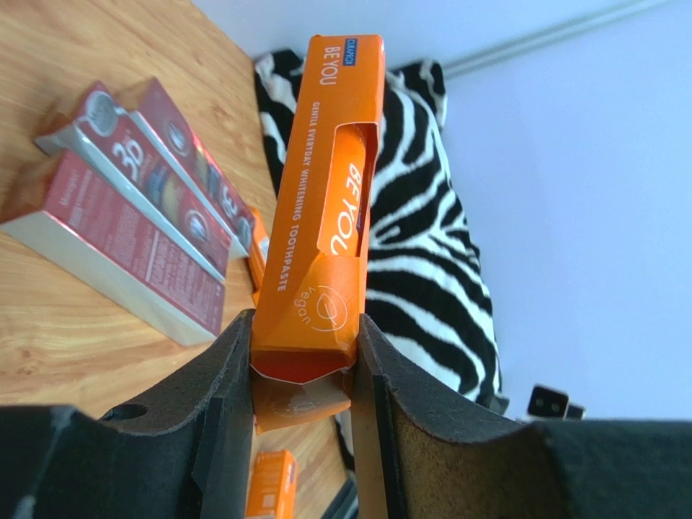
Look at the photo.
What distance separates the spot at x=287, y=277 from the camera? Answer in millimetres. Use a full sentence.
The distance between the lens and the spot at x=287, y=277 is 135 millimetres.
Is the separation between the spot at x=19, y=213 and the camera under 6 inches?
no
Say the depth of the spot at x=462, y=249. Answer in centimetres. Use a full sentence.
Looking through the camera, the spot at x=462, y=249 is about 85.0 centimetres away.
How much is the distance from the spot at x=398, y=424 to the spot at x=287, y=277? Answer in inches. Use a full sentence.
Taking depth into account, the spot at x=398, y=424 and the spot at x=287, y=277 are 2.5 inches apart.
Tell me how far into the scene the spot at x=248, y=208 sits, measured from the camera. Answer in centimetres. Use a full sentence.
The spot at x=248, y=208 lies at roughly 54.2 centimetres from the camera.
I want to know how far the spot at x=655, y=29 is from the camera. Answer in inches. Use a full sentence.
The z-distance from the camera to the spot at x=655, y=29 is 34.2 inches.
